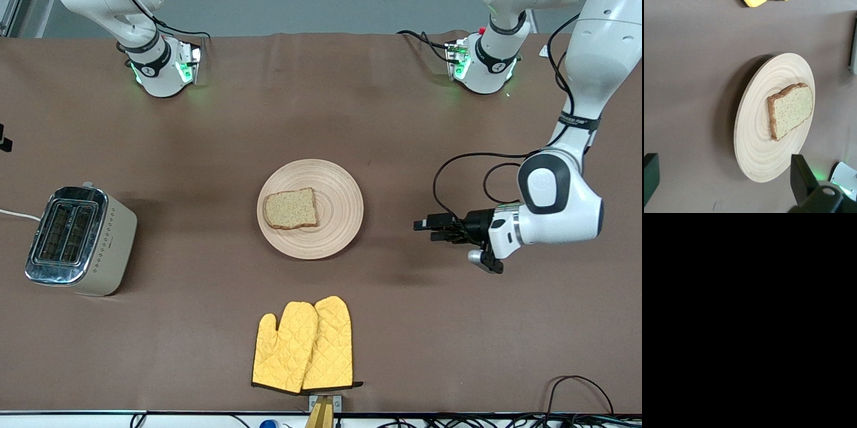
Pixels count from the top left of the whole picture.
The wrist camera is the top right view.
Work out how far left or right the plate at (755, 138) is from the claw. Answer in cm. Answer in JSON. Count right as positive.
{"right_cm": 4.7}
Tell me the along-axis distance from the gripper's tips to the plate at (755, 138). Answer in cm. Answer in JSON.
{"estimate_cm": 32.5}
